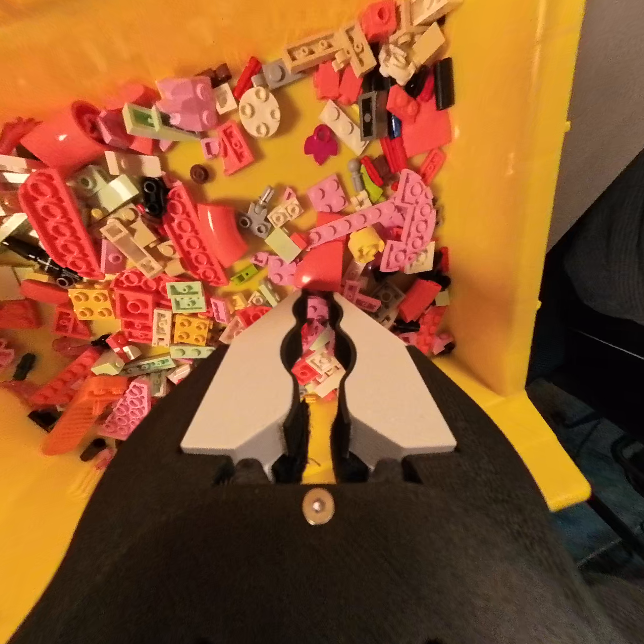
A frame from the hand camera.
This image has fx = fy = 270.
Could you estimate how far point (107, 299) is from the camera? Answer in cm. No need to be exact.
13
Is it the case that point (337, 175) is closer to the camera than point (125, 90)? Write 1 for yes and 0 for no.
0
Depth to point (540, 82), please. Answer in cm. No need to be exact.
9
point (389, 113) vs point (603, 566), which is further away
point (603, 566)
